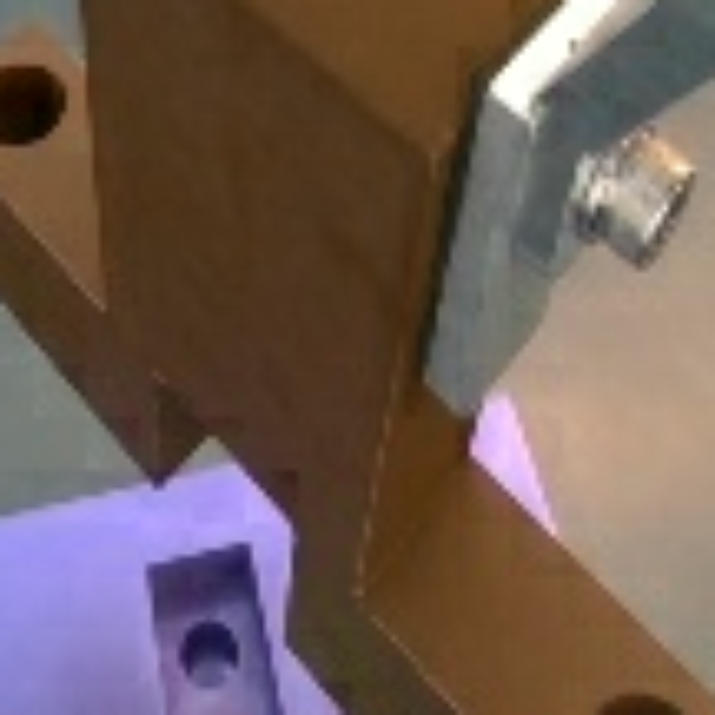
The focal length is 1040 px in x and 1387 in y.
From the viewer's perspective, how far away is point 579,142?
0.115m

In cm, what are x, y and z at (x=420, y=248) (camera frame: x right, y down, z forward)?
(0.7, -1.0, 12.9)

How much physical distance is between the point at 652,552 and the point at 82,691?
0.222m

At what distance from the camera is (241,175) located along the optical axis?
0.482ft

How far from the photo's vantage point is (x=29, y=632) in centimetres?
31.1

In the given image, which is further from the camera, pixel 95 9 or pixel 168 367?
pixel 168 367

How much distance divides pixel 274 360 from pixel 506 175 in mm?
56

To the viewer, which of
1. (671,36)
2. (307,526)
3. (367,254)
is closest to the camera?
(671,36)

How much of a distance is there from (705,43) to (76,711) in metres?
0.251

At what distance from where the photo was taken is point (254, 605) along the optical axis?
1.123 feet

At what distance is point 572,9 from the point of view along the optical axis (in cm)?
12.0

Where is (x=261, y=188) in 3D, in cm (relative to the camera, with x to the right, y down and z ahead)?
(-1.4, -1.8, 14.6)

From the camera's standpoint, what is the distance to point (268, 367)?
16.6cm

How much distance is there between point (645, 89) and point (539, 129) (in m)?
0.011

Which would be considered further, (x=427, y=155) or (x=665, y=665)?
(x=665, y=665)

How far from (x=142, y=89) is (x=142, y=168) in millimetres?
13

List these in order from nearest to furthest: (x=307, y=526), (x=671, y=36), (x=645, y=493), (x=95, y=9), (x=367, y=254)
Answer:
(x=671, y=36)
(x=367, y=254)
(x=95, y=9)
(x=307, y=526)
(x=645, y=493)

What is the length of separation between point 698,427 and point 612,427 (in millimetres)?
35

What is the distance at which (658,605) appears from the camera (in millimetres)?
400

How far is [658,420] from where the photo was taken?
441mm

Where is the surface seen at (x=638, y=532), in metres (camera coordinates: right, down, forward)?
(0.107, 0.051, 0.415)

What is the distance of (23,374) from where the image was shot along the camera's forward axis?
1.383 feet

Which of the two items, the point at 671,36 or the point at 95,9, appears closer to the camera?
the point at 671,36
